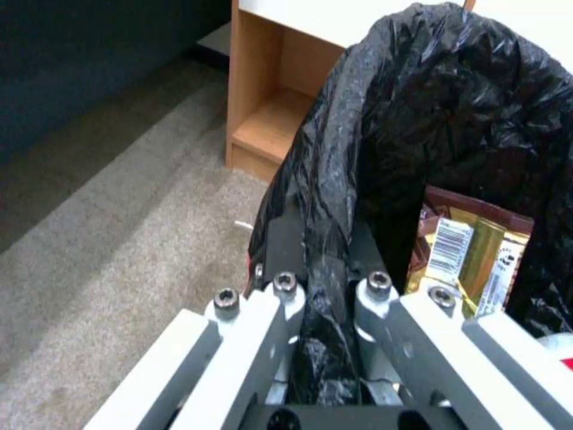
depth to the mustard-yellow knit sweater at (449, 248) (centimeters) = Mustard-yellow knit sweater not found.
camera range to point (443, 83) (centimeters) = 16.2
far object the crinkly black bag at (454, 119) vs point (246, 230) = point (246, 230)
